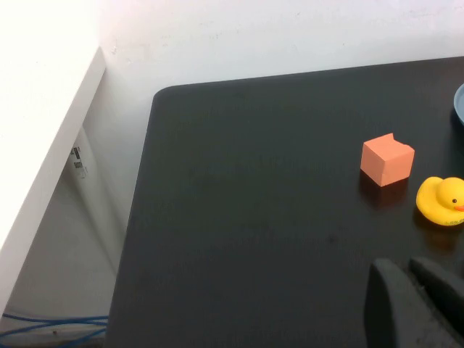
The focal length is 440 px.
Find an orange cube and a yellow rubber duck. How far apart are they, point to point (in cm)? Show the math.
Orange cube: pixel (387, 159), depth ≈ 47.8 cm
Yellow rubber duck: pixel (440, 197), depth ≈ 44.4 cm
Difference across the image ≈ 5.7 cm
Depth difference = 47.8 - 44.4 = 3.4 cm
Distance = sqrt(difference across the image^2 + depth difference^2) = sqrt(5.7^2 + 3.4^2) = 6.6 cm
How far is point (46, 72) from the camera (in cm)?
65.2
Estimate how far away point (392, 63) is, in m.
0.699
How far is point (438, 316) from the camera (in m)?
0.086
